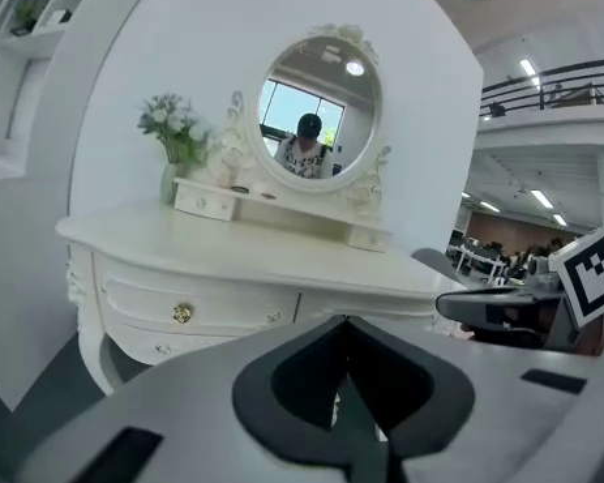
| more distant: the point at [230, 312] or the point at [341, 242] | point at [341, 242] |
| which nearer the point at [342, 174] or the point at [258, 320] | point at [258, 320] |
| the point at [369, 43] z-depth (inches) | 20.5 |
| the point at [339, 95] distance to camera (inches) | 24.0 |
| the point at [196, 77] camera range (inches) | 20.1 |
